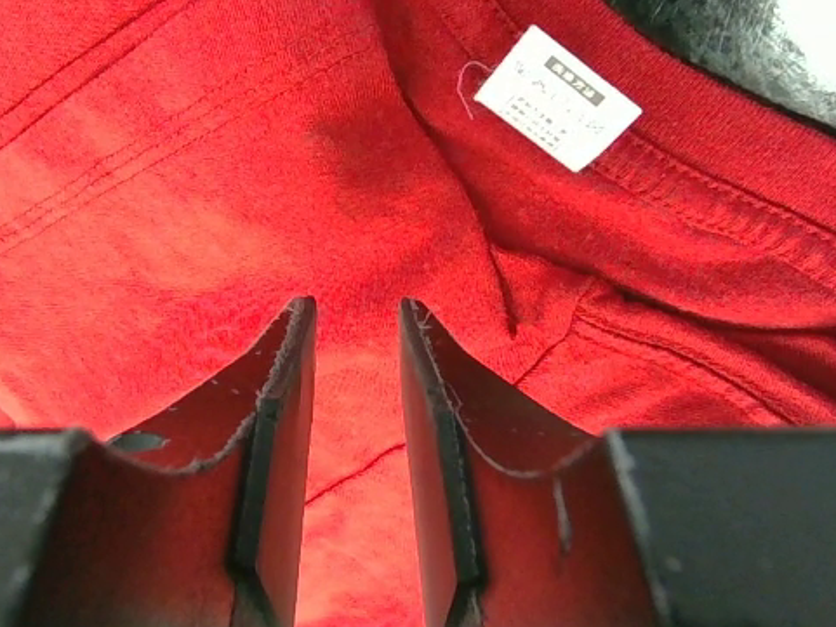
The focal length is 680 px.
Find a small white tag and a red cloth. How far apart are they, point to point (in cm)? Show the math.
Small white tag: at (539, 89), depth ≈ 12.9 cm
Red cloth: at (226, 2), depth ≈ 13.7 cm
Difference across the image ≈ 6.4 cm
Depth difference = 13.7 - 12.9 = 0.8 cm
Total distance = sqrt(difference across the image^2 + depth difference^2) = sqrt(6.4^2 + 0.8^2) = 6.4 cm
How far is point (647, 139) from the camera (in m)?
0.133
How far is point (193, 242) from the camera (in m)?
0.180
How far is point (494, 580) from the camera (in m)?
0.061
